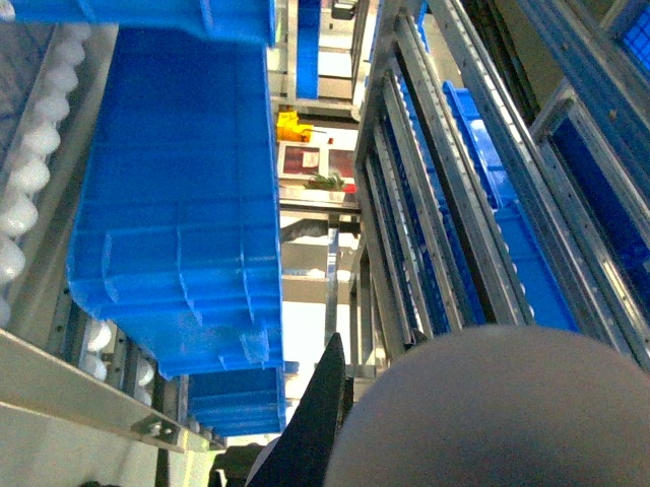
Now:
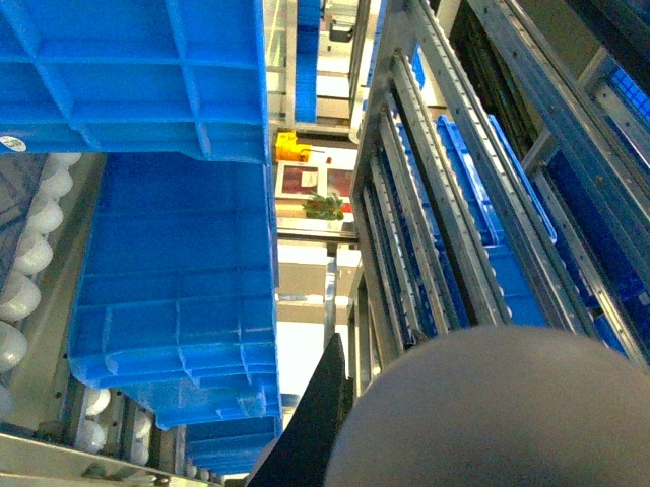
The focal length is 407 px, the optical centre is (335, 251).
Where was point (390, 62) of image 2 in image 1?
[395, 22]
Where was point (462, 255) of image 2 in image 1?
[467, 213]
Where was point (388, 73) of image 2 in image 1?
[392, 35]
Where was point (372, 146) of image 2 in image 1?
[375, 113]
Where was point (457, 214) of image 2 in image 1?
[462, 172]
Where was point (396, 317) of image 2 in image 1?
[399, 285]
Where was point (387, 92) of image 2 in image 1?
[391, 57]
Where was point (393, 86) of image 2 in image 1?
[397, 49]
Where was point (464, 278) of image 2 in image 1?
[469, 237]
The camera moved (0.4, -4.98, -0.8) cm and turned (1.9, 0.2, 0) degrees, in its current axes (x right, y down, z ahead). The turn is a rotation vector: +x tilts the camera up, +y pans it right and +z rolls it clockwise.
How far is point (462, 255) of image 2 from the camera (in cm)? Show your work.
In image 1: (467, 213)
Lens distortion: small
Corrected for the turn = (467, 213) rotated by (-1.9, -0.2, 0) degrees = (465, 227)
Shift in y = 227 - 255 = -28 px
Pixels from centre = 227 - 251 = -24 px
Depth = (focal length · move down - pixels from centre · move ahead) / shift = (407 · (-4.98) - (-24) · (-0.8)) / (-28) = (-2026.86 - 19.2) / (-28) = -2046.06 / (-28) = 73.1 cm
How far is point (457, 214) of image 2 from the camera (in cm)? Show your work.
In image 1: (462, 172)
Lens distortion: small
Corrected for the turn = (462, 172) rotated by (-1.9, -0.2, 0) degrees = (460, 186)
Shift in y = 186 - 214 = -28 px
Pixels from centre = 186 - 251 = -65 px
Depth = (focal length · move down - pixels from centre · move ahead) / shift = (407 · (-4.98) - (-65) · (-0.8)) / (-28) = (-2026.86 - 52) / (-28) = -2078.86 / (-28) = 74.2 cm
